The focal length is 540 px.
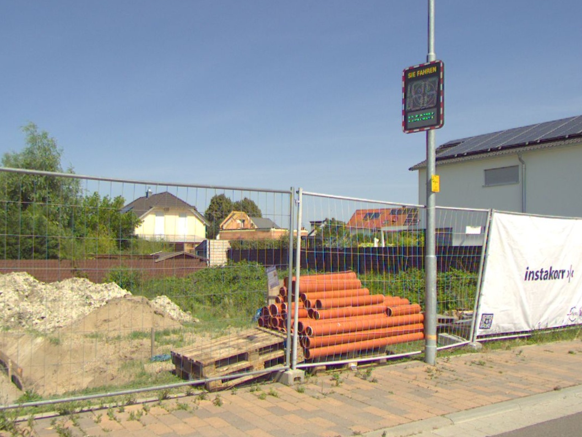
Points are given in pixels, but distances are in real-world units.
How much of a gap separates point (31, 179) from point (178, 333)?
2235 cm

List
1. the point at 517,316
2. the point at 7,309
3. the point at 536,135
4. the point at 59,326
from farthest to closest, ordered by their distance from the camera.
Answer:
the point at 536,135 → the point at 7,309 → the point at 59,326 → the point at 517,316

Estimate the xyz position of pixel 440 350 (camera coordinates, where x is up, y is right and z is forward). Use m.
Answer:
(-1.70, 1.96, 7.47)

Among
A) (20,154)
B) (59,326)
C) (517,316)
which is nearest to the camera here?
(517,316)

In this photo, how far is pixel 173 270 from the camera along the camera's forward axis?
35.6 meters

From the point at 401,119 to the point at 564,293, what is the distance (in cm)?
463

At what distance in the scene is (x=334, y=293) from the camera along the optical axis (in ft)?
21.3

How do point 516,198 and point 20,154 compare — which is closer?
point 516,198

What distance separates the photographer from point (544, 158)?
2388 centimetres

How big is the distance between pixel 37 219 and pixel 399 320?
96.2ft

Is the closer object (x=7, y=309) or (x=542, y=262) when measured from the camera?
(x=542, y=262)

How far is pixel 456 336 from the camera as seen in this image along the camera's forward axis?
8045 mm

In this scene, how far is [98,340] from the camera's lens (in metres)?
16.4

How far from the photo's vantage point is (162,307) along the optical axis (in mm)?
21531

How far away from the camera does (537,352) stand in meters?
7.77

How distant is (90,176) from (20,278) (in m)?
22.4

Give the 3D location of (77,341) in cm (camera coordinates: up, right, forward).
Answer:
(-369, -670, 1618)

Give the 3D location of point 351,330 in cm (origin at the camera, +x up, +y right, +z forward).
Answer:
(-123, 67, 628)

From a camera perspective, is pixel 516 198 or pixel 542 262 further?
pixel 516 198

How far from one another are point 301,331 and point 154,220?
2064 inches

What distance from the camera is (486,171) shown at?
26.0 m

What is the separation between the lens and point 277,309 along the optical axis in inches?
249

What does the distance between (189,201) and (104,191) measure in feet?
56.5
